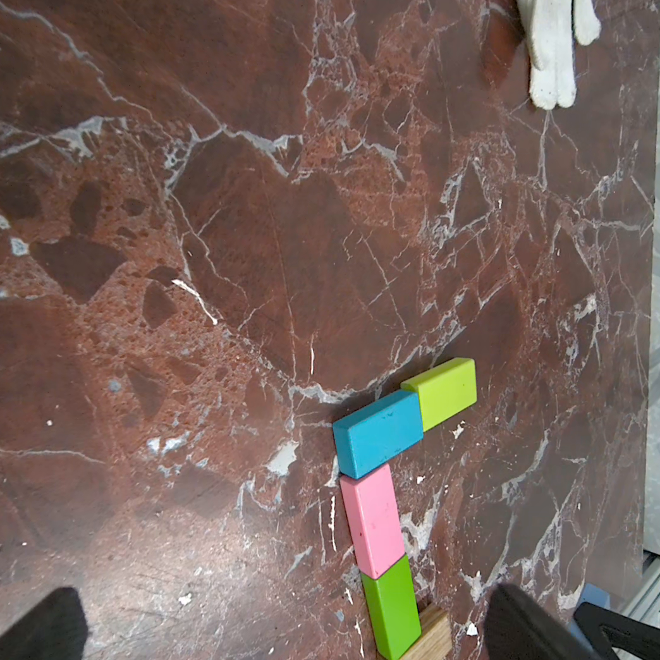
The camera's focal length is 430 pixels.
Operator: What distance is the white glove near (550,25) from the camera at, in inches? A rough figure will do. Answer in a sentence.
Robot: From the lens, the white glove near (550,25) is about 13 in away.
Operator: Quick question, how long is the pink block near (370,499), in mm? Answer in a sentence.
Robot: Based on the photo, the length of the pink block near (370,499) is estimated at 60 mm.
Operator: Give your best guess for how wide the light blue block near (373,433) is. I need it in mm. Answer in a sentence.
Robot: From the image, the width of the light blue block near (373,433) is estimated at 34 mm.
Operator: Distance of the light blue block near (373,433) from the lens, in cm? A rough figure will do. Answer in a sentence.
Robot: Relative to the camera, the light blue block near (373,433) sits at a depth of 25 cm.
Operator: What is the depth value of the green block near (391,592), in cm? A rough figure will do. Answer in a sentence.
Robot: Measured from the camera, the green block near (391,592) is 26 cm away.
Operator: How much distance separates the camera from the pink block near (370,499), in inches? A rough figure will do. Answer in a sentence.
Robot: Measured from the camera, the pink block near (370,499) is 10 in away.
